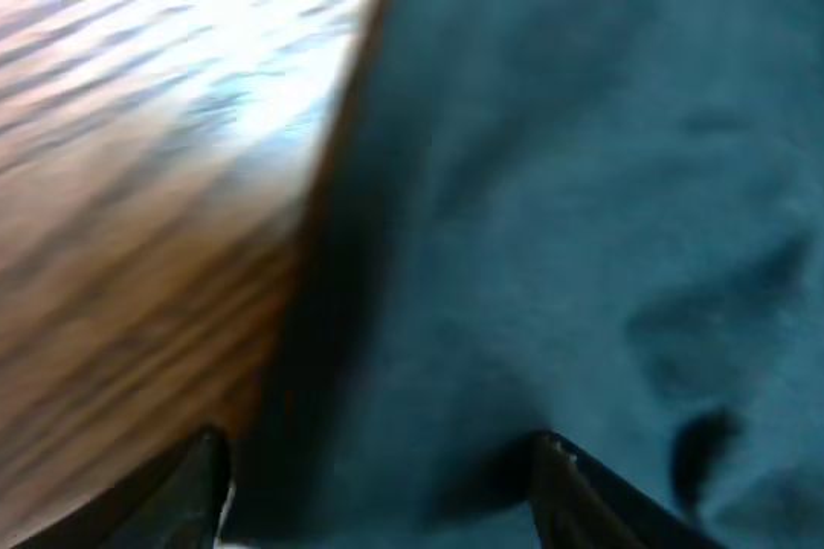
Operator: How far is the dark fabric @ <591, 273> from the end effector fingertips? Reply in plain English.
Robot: The dark fabric @ <591, 273> is located 63 mm from the end effector's fingertips.
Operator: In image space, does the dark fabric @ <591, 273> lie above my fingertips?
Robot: Yes.
